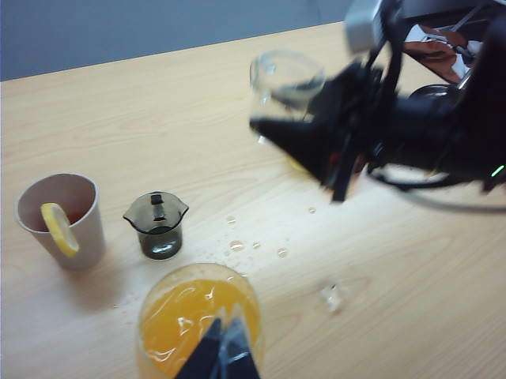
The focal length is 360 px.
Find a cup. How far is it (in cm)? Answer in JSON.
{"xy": [73, 191], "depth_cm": 39.2}
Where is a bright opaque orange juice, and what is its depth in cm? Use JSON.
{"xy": [176, 320], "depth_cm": 21.2}
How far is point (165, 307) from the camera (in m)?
0.216
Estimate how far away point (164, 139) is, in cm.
56.6
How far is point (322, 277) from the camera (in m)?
0.435
